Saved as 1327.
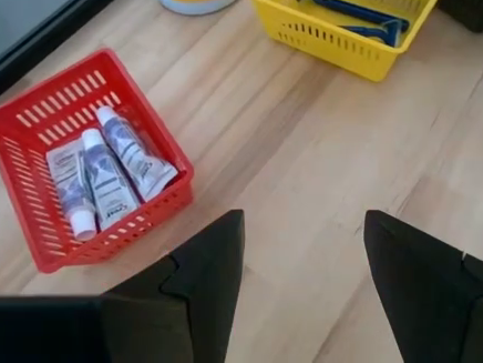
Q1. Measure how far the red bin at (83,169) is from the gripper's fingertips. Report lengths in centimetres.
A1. Approx. 25.0 cm

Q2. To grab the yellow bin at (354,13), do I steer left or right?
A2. Right

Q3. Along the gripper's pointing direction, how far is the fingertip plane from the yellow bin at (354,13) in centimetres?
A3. Approx. 29.3 cm

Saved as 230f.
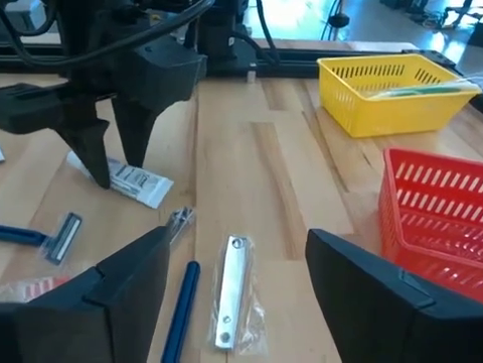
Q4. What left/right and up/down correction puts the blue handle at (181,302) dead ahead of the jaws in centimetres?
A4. Left 3.2 cm, down 9.2 cm

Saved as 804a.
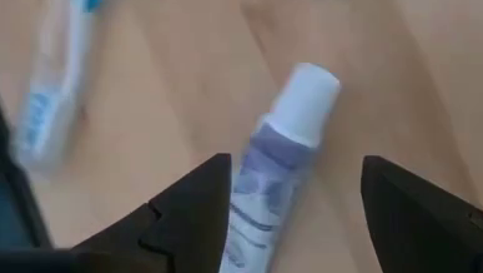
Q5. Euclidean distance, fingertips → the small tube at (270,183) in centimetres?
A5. Approx. 2.5 cm

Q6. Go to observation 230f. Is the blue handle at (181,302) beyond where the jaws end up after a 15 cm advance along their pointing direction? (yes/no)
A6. No

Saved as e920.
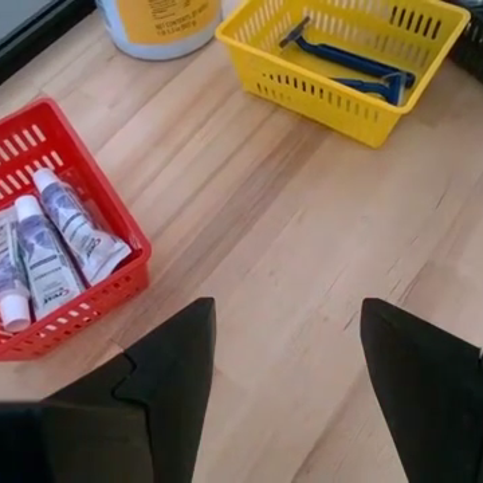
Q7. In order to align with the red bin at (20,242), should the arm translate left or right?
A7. Left

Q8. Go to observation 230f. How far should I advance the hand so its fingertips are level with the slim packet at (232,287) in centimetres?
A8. Approx. 8.7 cm

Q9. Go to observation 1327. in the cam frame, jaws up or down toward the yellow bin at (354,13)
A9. Up

